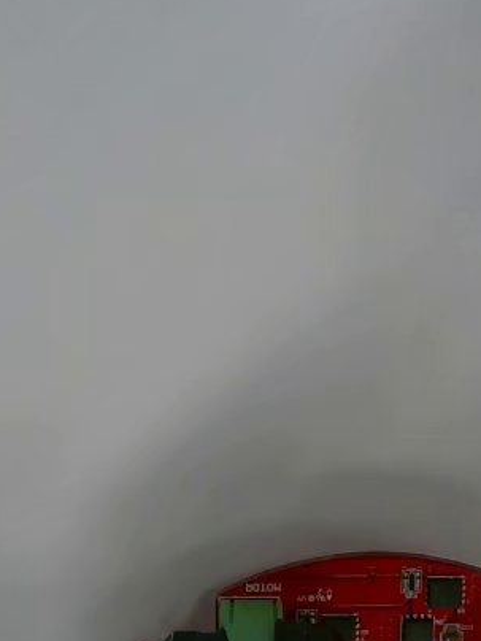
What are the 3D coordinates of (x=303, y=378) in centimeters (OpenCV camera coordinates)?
(1.1, 1.0, 10.7)

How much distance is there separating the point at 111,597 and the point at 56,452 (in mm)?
30

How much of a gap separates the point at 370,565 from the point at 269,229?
0.202 feet

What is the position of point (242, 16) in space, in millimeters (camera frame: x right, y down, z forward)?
(0, -45, 96)

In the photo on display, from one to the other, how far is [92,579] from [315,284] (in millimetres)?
67

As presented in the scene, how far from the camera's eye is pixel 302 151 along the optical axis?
0.10 m

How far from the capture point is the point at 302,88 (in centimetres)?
9.8

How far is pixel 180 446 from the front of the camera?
0.354 feet

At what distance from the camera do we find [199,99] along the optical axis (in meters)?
0.10

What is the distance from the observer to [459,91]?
0.325ft

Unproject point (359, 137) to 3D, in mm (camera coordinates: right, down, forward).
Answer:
(19, -29, 100)

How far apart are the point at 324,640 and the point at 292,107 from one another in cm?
8.3

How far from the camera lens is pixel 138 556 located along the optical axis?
4.39 inches

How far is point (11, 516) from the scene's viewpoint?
0.356 ft

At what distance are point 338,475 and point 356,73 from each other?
6.7 cm

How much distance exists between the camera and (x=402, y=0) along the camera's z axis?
0.316 ft

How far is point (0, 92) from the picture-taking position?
9.6 centimetres
